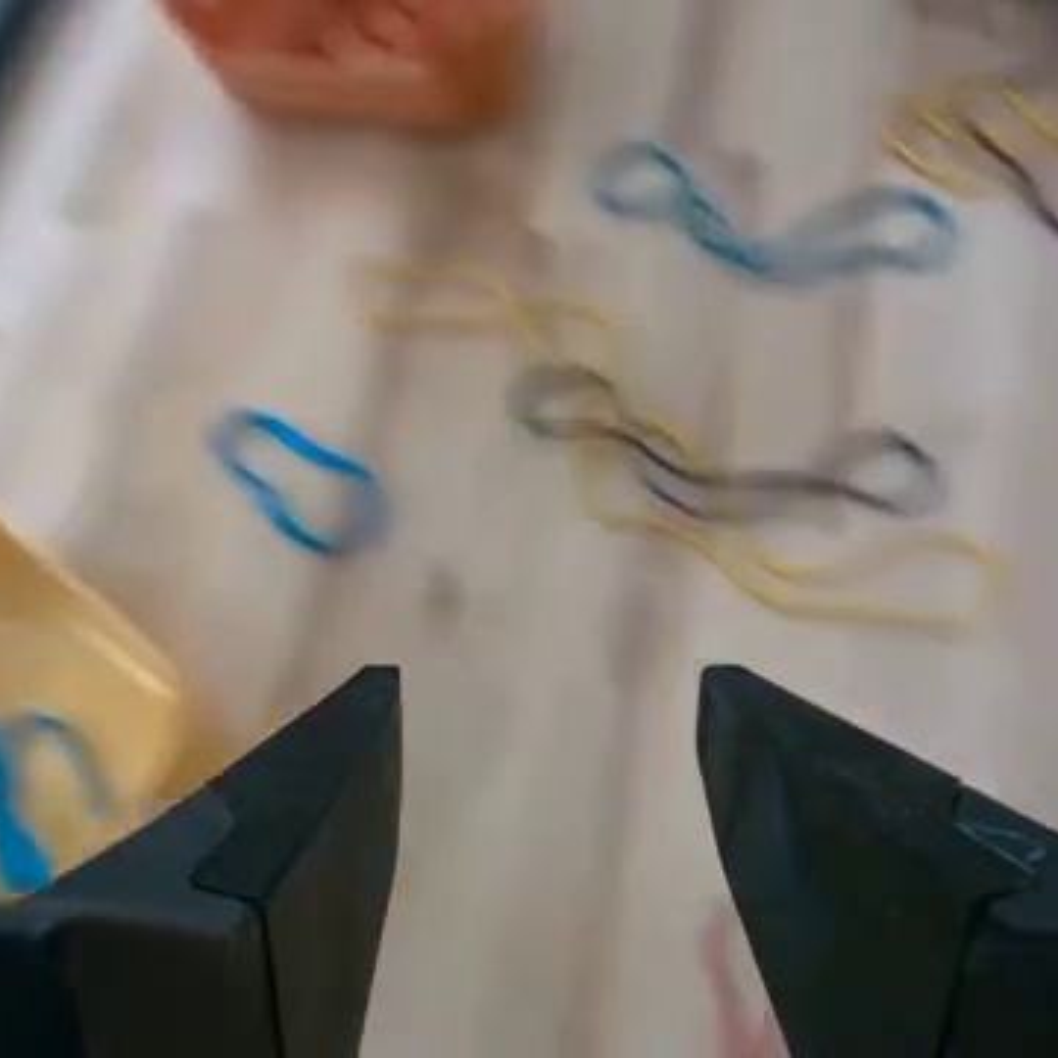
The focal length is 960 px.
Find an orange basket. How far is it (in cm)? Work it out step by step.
Location: (430, 89)
Opposite edges: (210, 66), (524, 66)
Apparent size = 524 - 210 = 314 px
Physical size: about 13.1 cm
Distance from the camera = focal length * physical size / apparent size = 960 * 13.1 / 314 = 40.1 cm
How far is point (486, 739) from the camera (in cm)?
30.7
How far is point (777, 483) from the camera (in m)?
0.32
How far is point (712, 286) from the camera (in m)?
0.35
